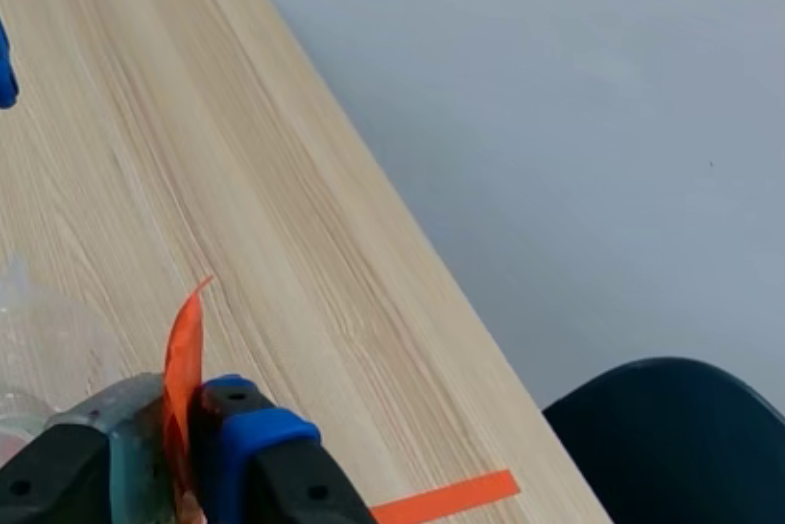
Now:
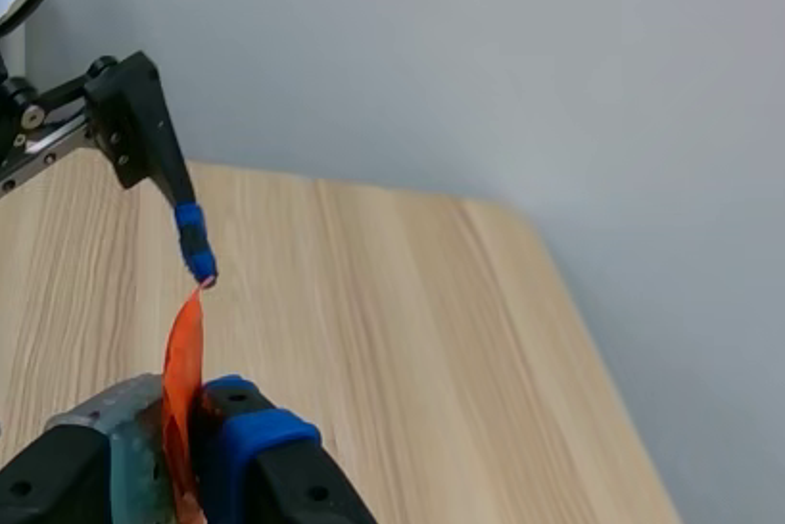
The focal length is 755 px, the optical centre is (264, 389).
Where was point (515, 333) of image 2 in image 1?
[254, 66]
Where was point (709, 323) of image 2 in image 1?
[411, 54]
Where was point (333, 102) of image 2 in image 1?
out of view
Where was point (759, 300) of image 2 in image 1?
[444, 26]
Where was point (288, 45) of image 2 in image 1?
out of view
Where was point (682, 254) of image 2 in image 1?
out of view
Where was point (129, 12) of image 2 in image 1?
out of view
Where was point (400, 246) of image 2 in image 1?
[143, 2]
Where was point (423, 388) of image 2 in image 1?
[183, 113]
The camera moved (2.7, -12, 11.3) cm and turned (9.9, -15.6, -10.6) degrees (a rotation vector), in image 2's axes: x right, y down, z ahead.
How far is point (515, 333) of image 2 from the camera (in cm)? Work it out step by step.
Same point in image 1: (254, 66)
Lens distortion: small
Without the rotation = (254, 66) rotated by (-9.9, 15.6, 10.6) degrees = (506, 223)
Disparity in y = 223 - 333 = -110 px
Pixels from centre = 223 - 389 = -166 px
Depth = (focal length · move down - pixels from centre · move ahead) / disparity = (755 · (-12) - (-166) · 11.3) / (-110) = (-9060 - (-1875.8)) / (-110) = -7184.2 / (-110) = 65.3 cm
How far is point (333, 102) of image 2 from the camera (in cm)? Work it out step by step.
Same point in image 1: out of view, so can't triangulate
Depth ≈ 78.2 cm
